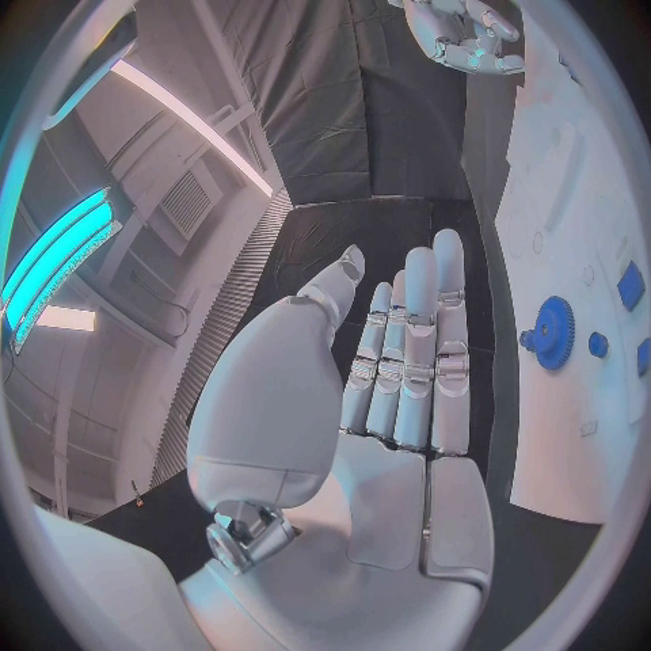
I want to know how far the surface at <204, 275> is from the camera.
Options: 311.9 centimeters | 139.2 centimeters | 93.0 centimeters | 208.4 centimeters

139.2 centimeters

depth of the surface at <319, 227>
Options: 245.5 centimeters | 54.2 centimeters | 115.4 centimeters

115.4 centimeters

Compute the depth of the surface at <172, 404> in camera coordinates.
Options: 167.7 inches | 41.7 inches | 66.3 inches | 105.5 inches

41.7 inches

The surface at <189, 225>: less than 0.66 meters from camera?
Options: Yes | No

No

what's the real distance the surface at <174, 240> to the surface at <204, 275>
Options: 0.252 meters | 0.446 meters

0.446 meters

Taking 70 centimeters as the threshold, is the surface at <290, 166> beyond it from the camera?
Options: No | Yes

Yes

